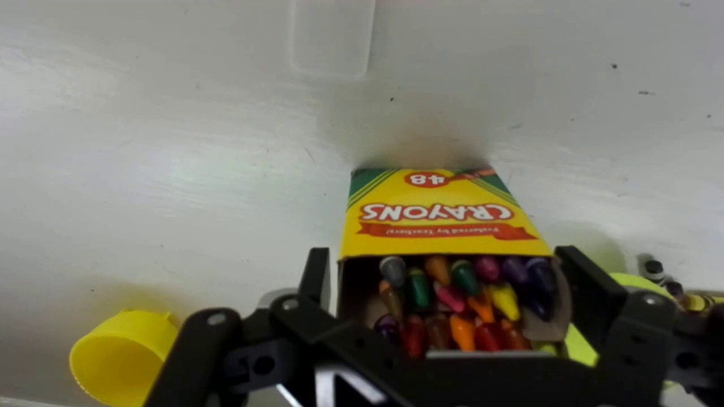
Q: How far does the yellow cup at pixel (122, 356) sit from the box at pixel (439, 226) in centimeters?
A: 20.5 centimeters
Q: Compute the depth of the spot at (20, 64) in camera coordinates. I need it in centimeters.
A: 19.7 centimeters
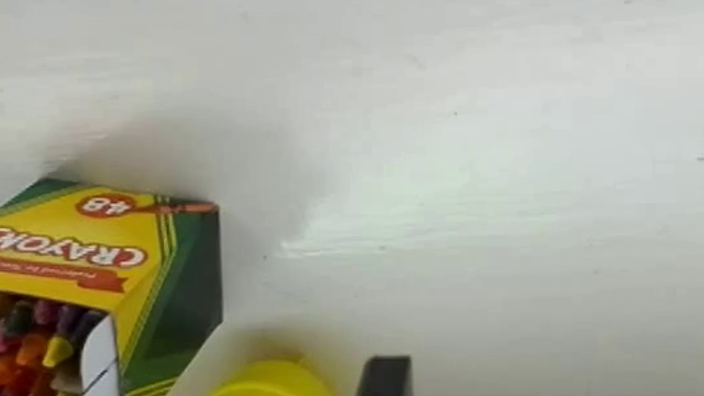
Q: How far does the spot at (677, 83) sit from the spot at (598, 240) in centimeters?
A: 6.8 centimeters
Q: Compute the depth of the spot at (413, 25) in camera coordinates. I need it in centimeters.
A: 33.8 centimeters
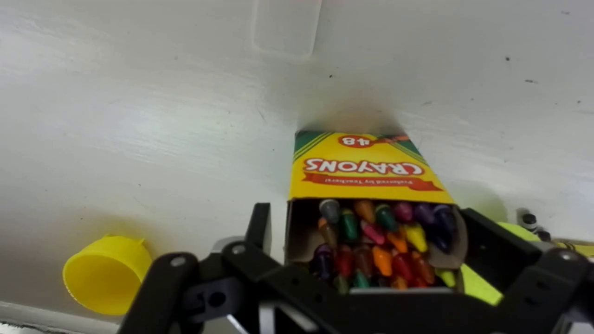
Q: How far does the box at pixel (366, 179) sit from the yellow cup at pixel (107, 275) in centimeters?
A: 20.7 centimeters
Q: Compute the depth of the spot at (576, 119) in camera coordinates. I need it in centimeters.
A: 20.5 centimeters
